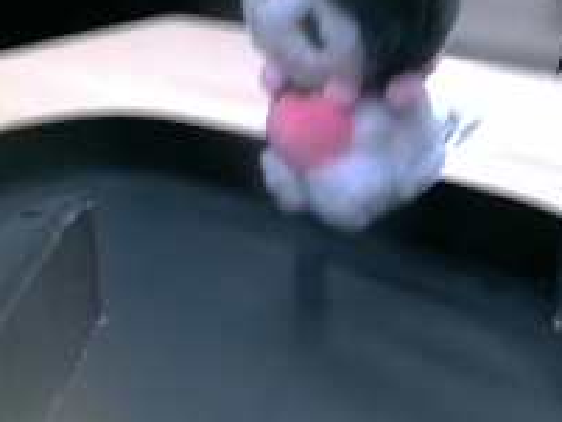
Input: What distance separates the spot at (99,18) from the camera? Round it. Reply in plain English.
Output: Looking through the camera, the spot at (99,18) is about 1.27 m away.
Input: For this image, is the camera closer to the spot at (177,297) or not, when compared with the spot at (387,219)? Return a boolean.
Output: True
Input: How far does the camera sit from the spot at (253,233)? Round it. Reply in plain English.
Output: The distance from the camera to the spot at (253,233) is 0.26 m.
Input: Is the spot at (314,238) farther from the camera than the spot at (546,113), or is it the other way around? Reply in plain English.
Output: Comparing how far the spot at (314,238) and the spot at (546,113) are from the camera, the farther is the spot at (546,113).
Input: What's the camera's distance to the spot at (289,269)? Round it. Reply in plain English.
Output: The estimated depth of the spot at (289,269) from the camera is 0.23 m.
